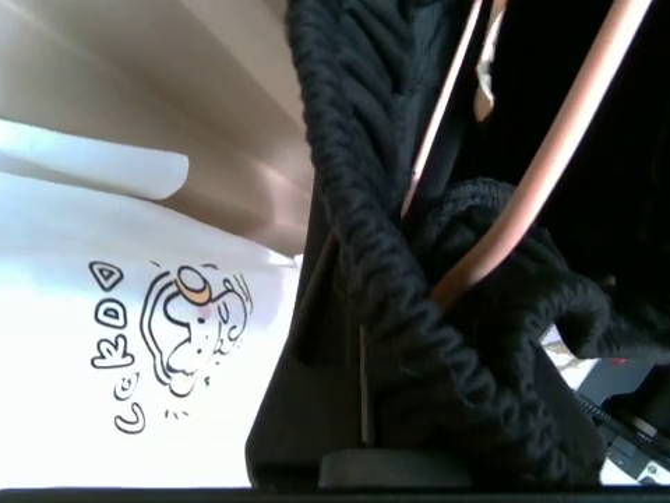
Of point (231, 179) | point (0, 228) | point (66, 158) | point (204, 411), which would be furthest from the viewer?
point (231, 179)

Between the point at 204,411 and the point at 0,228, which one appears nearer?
the point at 0,228

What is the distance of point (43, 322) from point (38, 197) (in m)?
0.12

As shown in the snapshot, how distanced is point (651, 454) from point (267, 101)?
3.170 ft

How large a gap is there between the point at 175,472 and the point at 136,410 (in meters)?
0.07

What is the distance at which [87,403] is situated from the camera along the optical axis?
391 millimetres

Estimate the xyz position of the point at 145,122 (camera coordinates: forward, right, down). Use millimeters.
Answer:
(582, -235, -162)

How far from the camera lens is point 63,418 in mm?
365

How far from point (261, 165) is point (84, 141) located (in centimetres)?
44.5

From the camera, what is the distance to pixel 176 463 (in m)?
0.43

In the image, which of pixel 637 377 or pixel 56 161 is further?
pixel 637 377

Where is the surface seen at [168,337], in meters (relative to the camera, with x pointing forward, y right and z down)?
(0.495, -0.177, 0.092)

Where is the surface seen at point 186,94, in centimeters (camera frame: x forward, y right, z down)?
(62.3, -19.9, -21.1)

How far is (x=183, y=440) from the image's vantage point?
18.56 inches

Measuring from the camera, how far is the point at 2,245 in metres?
0.37

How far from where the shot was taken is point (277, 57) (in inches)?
25.06

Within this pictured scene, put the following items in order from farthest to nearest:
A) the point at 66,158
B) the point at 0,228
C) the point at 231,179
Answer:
the point at 231,179 > the point at 66,158 > the point at 0,228

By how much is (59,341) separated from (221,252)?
0.997 ft

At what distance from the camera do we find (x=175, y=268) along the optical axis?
538 millimetres

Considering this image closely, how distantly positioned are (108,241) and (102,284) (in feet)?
0.19

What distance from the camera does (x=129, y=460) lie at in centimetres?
40.5

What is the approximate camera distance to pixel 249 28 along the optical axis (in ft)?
1.85

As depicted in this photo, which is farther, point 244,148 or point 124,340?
point 244,148
